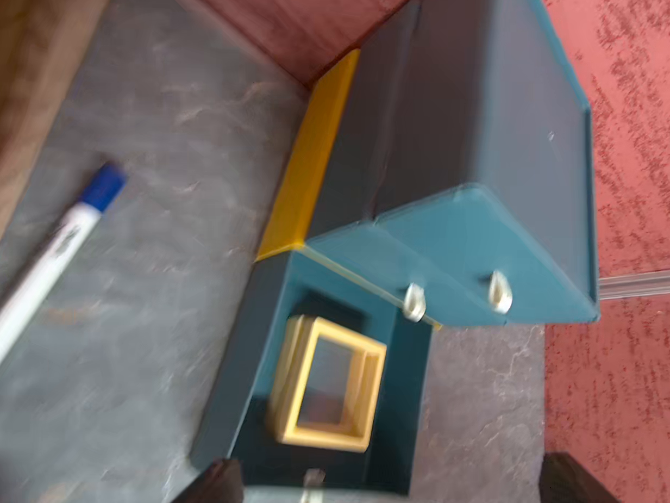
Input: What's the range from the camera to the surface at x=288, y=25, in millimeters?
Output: 375 mm
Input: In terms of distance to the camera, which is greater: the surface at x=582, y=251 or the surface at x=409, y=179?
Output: the surface at x=582, y=251
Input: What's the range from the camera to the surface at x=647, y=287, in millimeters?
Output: 615 mm
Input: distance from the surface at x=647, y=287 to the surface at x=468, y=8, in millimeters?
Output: 673 mm
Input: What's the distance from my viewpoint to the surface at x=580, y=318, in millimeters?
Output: 260 mm
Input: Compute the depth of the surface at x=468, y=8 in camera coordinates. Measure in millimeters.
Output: 234 mm
